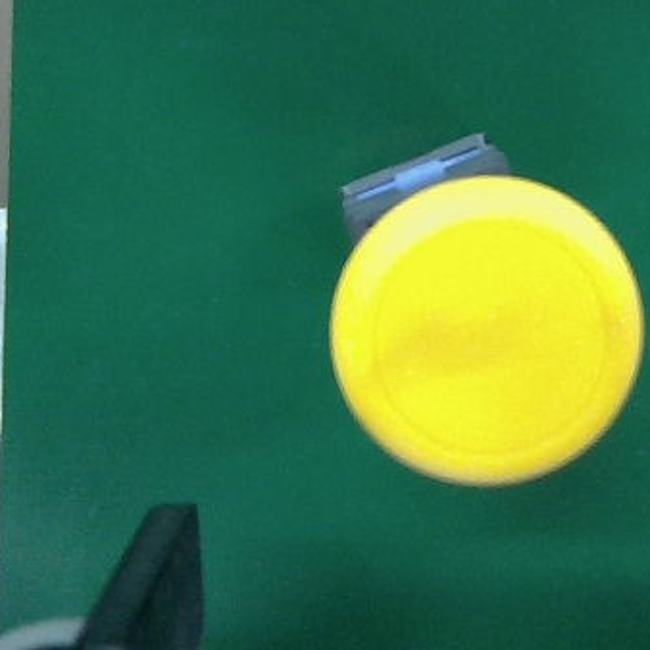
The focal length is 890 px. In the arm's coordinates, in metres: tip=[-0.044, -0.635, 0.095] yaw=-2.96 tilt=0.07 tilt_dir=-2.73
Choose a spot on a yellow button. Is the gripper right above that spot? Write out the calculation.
Yellow button: pixel (485, 329)
Spot straight below the gripper: (449, 462)
Error right in the picture ≈ 0.001 m
Error up in the picture ≈ 0.038 m
Picture right, in the arm's axes = (cos(yaw), sin(yaw)) = (cos(-2.96), sin(-2.96)) = (-0.984, -0.181)
Picture up, in the arm's axes = (-sin(yaw), cos(yaw)) = (0.181, -0.984)
Move = error right * picture right + error up * picture up = 0.001 * (-0.984, -0.181) + 0.038 * (0.181, -0.984) = (0.006, -0.038) m
New position = tip + move = (-0.044, -0.635) + (0.006, -0.038) = (-0.038, -0.673) m
Length of the move = sqrt(0.006^2 + (-0.038)^2) = 0.038 m
Lined up (within 0.02 m)? 0.038 >= 0.02, so no
